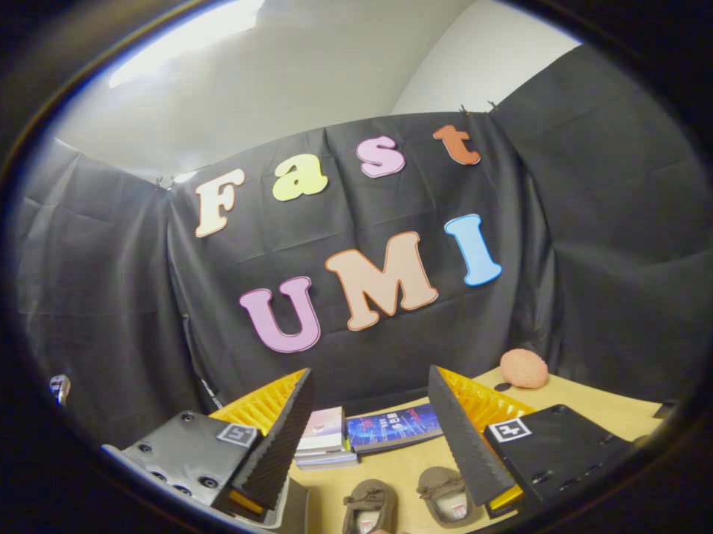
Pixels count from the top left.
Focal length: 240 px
quick q: the spot at pixel (475, 253) farther from cam than the spot at pixel (281, 124)? (yes/no)
No.

Estimate, in the real 3D scene, the distance from the spot at pixel (379, 287) to the spot at pixel (475, 253). Report lengths in cm. Round it. Reply in plain English.
roughly 41 centimetres

I want the one farther from the camera, the spot at pixel (256, 113) or the spot at pixel (174, 307). Reply in plain English.
My answer is the spot at pixel (256, 113).

Tell me how far it is between the spot at pixel (256, 113) and the spot at pixel (281, 124). Report lengths in cm. Round it. Reply in plain English.
approx 34 centimetres

For this image, determine the depth of the spot at pixel (379, 287). Report lengths in cm. Round it. Reply in plain English.
Roughly 89 centimetres from the viewpoint.

